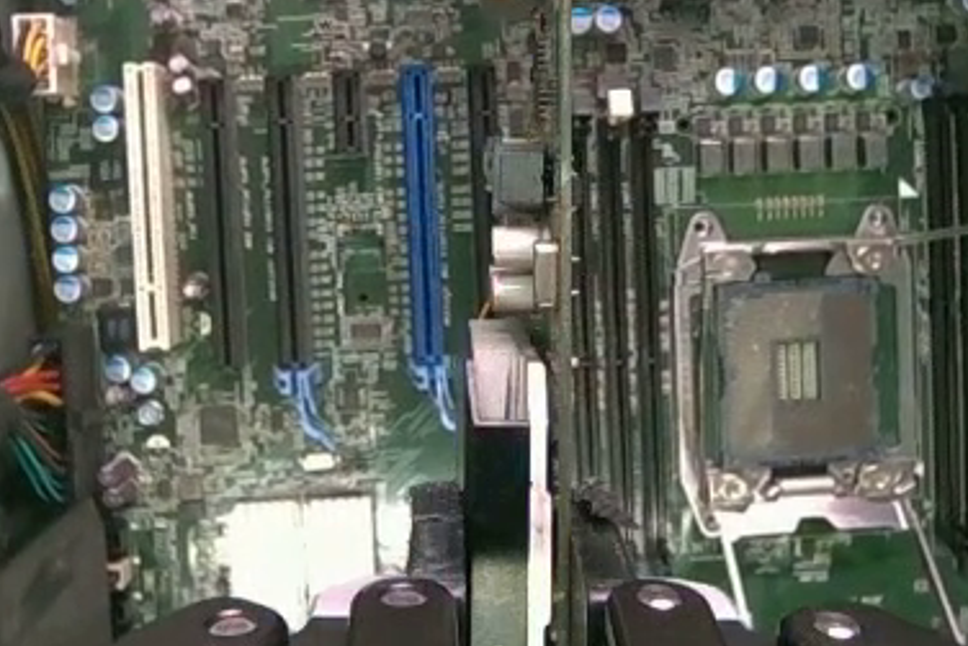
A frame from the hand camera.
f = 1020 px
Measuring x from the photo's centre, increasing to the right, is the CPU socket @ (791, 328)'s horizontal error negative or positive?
positive
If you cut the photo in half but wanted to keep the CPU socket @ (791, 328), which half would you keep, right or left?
right
